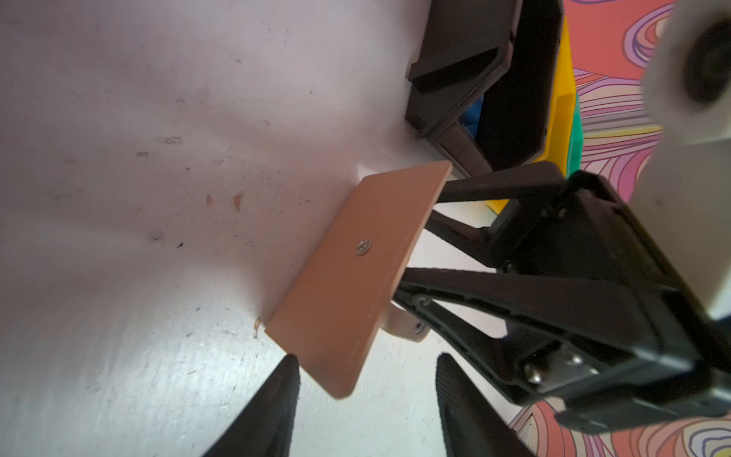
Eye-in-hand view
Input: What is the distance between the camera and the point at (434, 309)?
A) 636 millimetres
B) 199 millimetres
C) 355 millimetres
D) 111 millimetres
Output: D)
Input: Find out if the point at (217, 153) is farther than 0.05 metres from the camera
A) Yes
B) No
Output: A)
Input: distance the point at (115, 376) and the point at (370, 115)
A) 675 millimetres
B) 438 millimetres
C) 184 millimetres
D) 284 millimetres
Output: C)
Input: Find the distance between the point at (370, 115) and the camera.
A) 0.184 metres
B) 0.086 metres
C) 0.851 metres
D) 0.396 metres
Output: A)
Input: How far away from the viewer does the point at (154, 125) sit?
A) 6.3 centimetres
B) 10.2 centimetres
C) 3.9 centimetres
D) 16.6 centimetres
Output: B)
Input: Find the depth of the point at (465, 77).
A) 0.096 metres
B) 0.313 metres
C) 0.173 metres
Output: C)
